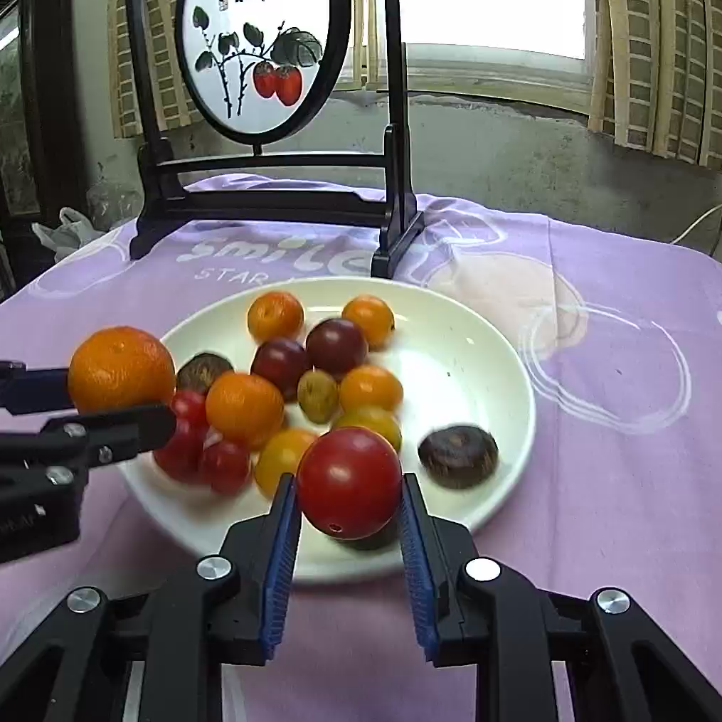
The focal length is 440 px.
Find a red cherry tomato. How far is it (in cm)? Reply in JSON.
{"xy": [348, 476], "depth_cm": 10.8}
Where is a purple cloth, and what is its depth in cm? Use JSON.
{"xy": [685, 476], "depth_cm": 20.8}
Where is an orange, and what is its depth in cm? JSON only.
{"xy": [119, 368], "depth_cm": 14.1}
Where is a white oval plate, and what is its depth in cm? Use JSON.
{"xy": [459, 374], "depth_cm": 29.6}
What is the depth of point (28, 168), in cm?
114.2
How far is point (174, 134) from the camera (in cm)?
115.5
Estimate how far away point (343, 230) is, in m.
0.498
